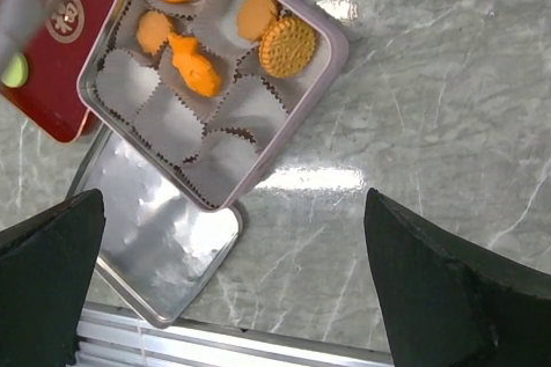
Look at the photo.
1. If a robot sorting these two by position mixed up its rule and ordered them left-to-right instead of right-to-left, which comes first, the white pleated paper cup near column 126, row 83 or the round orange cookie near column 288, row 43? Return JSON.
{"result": "the white pleated paper cup"}
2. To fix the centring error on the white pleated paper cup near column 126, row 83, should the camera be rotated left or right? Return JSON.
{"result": "left"}
